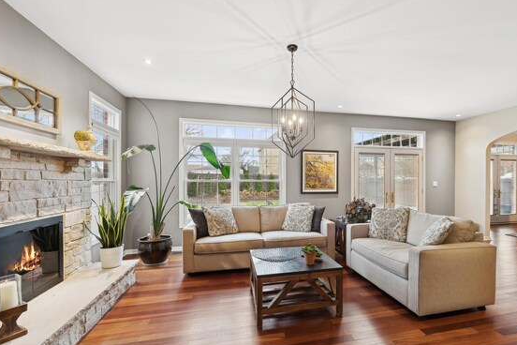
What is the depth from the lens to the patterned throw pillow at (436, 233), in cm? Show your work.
Opposite edges: (447, 217), (423, 246)
Actual size across the line of sight ≈ 36.9 cm
Size in the image = √((447 - 423)² + (246 - 217)²) = 38 px
Focal length ≈ 260 px
Depth = focal length · actual size / size in the image = 260 · 36.9 / 38 = 252.5 cm
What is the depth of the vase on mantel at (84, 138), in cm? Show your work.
Opposite edges: (79, 129), (90, 150)
Actual size across the line of sight ≈ 24.9 cm
Size in the image = √((90 - 79)² + (150 - 129)²) = 24 px
Depth = focal length · actual size / size in the image = 260 · 24.9 / 24 = 269.8 cm
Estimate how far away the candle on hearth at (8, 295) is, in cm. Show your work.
Opposite edges: (6, 279), (6, 309)
Actual size across the line of sight ≈ 19.0 cm
Size in the image = 309 - 279 = 30 px
Depth = focal length · actual size / size in the image = 260 · 19.0 / 30 = 164.7 cm
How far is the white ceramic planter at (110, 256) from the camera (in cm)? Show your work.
Opposite edges: (112, 247), (112, 268)
Actual size across the line of sight ≈ 23.6 cm
Size in the image = 268 - 247 = 21 px
Depth = focal length · actual size / size in the image = 260 · 23.6 / 21 = 292.2 cm
